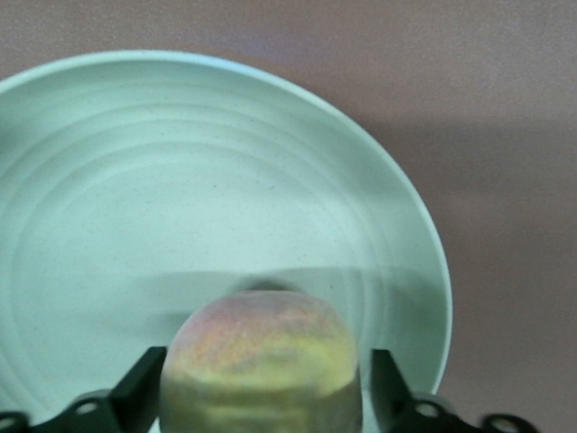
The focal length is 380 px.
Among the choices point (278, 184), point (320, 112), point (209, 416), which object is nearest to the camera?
point (209, 416)

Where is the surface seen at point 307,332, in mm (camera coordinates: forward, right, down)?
(127, 6, 39)

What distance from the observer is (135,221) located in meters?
0.162

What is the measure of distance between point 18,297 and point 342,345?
0.143 metres

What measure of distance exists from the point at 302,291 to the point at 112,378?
10.2cm

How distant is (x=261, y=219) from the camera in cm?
16.3

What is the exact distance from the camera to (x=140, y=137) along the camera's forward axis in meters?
0.149

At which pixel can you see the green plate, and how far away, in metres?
[130,182], 0.157 metres

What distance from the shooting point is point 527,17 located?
5.73 inches

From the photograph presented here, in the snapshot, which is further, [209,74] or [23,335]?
[23,335]

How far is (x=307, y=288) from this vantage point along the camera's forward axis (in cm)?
17.2

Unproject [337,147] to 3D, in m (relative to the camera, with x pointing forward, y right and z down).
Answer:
(0.143, 0.019, -0.026)

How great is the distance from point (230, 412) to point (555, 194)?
0.162 meters

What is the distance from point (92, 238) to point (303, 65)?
4.49 inches

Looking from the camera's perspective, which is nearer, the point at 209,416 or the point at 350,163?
the point at 209,416

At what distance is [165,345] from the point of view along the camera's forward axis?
0.178m

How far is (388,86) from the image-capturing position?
152mm

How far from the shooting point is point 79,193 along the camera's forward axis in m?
0.157
